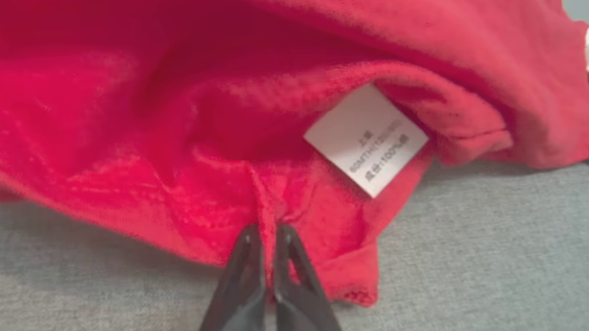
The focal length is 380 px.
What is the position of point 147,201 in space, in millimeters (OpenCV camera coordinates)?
(-43, 11, 108)

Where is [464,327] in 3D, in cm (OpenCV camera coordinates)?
(6.1, 5.8, 13.1)

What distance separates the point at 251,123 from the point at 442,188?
95 millimetres

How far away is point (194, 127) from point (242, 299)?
60 millimetres

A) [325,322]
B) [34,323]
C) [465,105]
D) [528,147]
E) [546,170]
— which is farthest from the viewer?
[546,170]

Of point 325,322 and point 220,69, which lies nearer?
point 325,322

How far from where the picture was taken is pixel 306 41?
0.349ft

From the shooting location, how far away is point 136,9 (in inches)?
3.63

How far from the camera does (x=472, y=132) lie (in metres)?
0.133

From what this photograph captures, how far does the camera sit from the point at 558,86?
0.608ft

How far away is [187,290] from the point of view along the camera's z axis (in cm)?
11.1

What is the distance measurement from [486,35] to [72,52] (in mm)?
126

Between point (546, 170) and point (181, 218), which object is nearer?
point (181, 218)

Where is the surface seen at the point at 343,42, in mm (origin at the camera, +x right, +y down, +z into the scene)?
(13, -33, 107)

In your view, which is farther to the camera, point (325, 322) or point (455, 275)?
point (455, 275)

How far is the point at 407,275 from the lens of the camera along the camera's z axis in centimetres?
13.6

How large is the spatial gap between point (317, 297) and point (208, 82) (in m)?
0.065

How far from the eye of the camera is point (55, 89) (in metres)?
0.097

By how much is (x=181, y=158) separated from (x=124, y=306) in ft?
0.155

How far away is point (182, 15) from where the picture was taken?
0.097 metres

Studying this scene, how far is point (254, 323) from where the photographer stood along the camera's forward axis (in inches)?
2.82

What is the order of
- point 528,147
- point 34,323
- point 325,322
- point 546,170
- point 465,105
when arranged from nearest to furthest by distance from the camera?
point 325,322
point 34,323
point 465,105
point 528,147
point 546,170

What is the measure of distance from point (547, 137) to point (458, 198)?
1.75 inches
